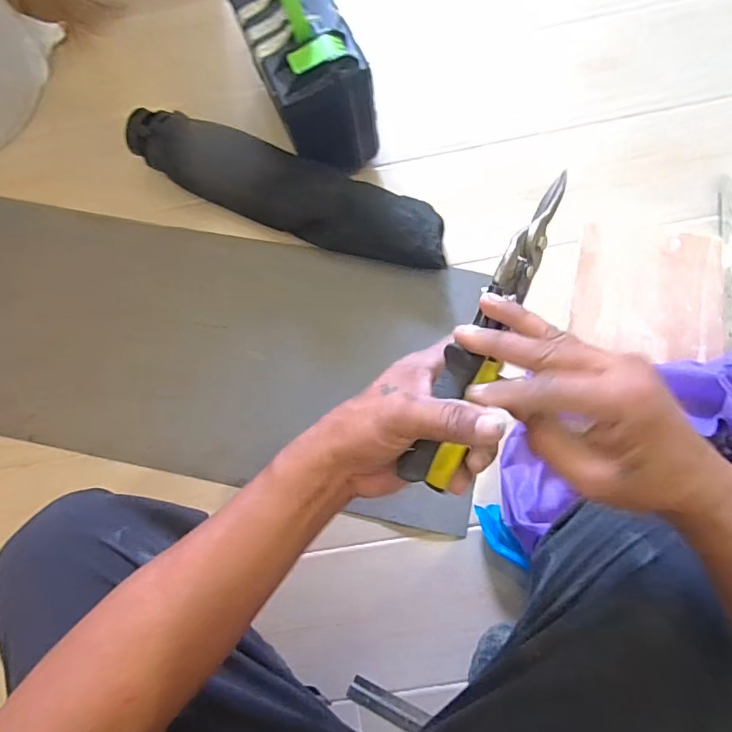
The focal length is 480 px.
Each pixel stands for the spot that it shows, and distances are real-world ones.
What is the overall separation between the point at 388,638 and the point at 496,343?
1.864 feet

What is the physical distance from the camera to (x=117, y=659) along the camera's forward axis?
27.5cm

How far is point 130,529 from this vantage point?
40.6cm

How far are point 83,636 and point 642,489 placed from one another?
1.083ft

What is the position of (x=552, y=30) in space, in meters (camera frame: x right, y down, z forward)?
(0.352, -0.631, 0.908)

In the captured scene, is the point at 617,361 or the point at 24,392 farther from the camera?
the point at 24,392

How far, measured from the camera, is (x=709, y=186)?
75.9 cm

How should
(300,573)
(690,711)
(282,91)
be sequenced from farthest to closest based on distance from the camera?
(300,573), (282,91), (690,711)

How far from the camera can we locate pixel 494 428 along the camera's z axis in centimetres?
27.8

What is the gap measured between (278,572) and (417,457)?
12.4 centimetres

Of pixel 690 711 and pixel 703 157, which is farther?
pixel 703 157

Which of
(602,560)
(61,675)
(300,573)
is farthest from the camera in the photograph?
(300,573)

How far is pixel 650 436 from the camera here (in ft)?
0.84

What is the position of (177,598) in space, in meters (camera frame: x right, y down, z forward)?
(-0.114, 0.141, 0.292)

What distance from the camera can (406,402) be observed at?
297 millimetres

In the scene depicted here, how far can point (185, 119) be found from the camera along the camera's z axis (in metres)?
0.74

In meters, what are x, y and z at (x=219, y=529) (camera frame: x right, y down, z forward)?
(-0.095, 0.106, 0.313)

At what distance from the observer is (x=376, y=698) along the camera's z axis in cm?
67.3

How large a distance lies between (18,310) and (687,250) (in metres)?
1.09

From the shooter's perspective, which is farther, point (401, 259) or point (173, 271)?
point (173, 271)

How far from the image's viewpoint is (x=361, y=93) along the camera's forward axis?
2.140 feet

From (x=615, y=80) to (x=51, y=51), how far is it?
102.5cm

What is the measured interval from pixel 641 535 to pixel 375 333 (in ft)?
1.74
